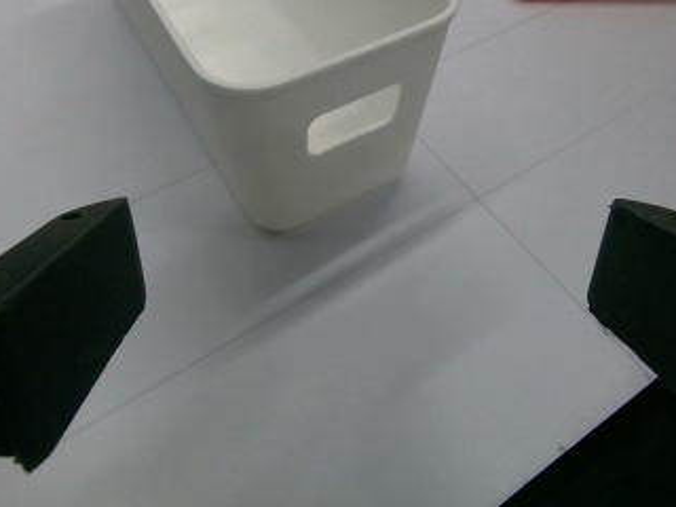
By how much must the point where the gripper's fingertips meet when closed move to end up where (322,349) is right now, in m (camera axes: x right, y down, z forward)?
(-0.011, 0.045, 0.084)

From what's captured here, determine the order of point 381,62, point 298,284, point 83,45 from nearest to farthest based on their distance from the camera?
point 381,62 → point 298,284 → point 83,45

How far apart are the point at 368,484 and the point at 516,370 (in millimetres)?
75

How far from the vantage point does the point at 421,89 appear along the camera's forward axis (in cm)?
17.9

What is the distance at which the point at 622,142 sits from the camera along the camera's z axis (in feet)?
0.82

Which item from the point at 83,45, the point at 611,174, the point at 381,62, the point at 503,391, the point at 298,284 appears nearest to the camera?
the point at 381,62

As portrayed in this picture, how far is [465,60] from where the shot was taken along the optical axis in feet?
0.93

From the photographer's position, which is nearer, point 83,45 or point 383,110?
point 383,110

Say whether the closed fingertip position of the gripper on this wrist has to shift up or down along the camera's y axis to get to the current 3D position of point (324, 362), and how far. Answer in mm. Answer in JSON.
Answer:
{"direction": "down", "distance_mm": 49}

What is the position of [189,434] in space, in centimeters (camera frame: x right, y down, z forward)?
(-5.7, 6.9, 17.4)

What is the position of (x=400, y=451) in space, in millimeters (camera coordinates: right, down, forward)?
(23, 74, 172)

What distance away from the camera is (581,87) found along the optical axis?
0.27 meters

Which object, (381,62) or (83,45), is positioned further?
(83,45)

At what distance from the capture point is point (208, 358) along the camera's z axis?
0.621 feet

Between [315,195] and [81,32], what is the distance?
0.712 feet

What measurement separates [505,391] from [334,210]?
4.40 inches

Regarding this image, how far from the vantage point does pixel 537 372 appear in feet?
0.61

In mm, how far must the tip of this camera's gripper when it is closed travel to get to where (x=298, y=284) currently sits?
103

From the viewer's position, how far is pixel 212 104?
148mm

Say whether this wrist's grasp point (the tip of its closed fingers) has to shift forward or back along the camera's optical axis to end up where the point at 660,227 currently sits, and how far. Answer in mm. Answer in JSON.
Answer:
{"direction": "back", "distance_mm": 37}

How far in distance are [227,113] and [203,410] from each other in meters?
0.11

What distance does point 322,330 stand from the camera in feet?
0.64

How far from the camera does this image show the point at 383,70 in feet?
0.51

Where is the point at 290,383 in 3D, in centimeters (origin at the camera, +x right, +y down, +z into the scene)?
(-1.9, 5.2, 18.4)

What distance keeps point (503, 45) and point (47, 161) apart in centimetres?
27.6

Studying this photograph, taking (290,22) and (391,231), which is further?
(290,22)

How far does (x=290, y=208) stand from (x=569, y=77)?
0.645ft
